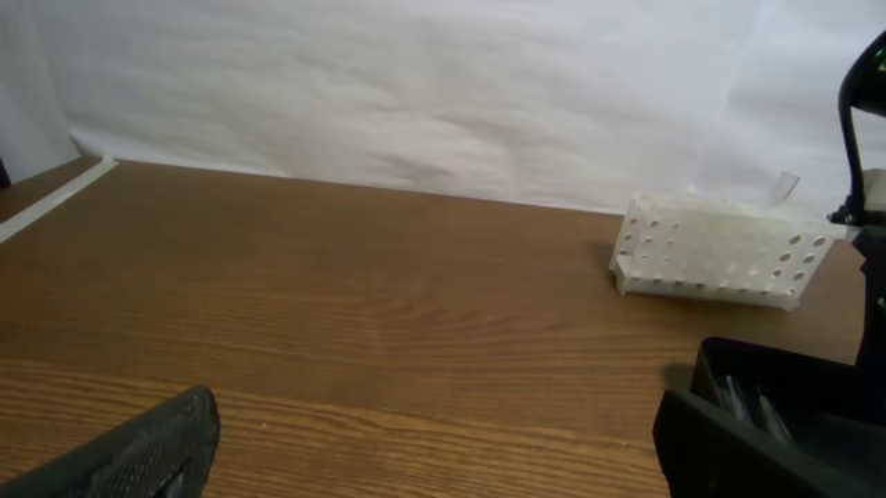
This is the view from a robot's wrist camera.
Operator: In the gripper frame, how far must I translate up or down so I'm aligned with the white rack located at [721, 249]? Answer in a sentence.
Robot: The gripper's vertical error to the white rack located at [721, 249], expressed in its own frame, is 12 cm down.
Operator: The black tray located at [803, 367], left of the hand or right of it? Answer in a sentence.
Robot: The lateral correction needed for the black tray located at [803, 367] is to the right.
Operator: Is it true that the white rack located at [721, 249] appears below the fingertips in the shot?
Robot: No.
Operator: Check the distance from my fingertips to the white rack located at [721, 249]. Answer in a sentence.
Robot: Right now, the white rack located at [721, 249] is 44 cm from the gripper tips.
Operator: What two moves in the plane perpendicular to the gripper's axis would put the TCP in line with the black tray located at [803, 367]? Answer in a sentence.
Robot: The sideways and vertical offset from the gripper's axis to the black tray located at [803, 367] is 26 cm to the right and 15 cm down.
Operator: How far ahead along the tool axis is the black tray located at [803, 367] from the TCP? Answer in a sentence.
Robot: Depth-wise, along the approach, the black tray located at [803, 367] lies in front of the fingers by 20 cm.
